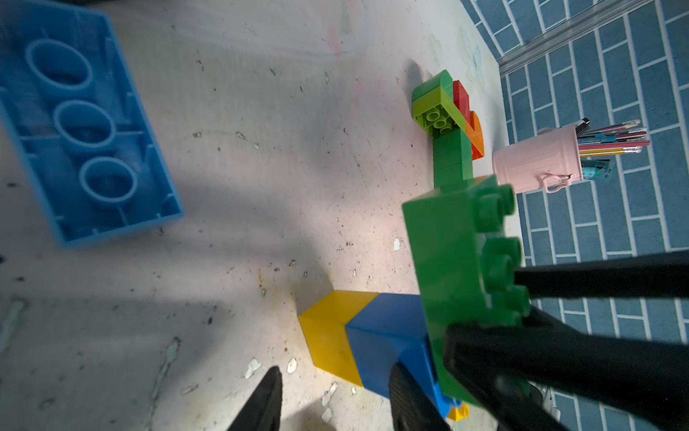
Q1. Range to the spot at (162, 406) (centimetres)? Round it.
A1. 9

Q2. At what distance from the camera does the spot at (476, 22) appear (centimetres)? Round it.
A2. 53

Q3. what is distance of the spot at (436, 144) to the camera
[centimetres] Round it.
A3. 29

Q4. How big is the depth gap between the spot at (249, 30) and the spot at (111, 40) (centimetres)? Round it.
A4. 6

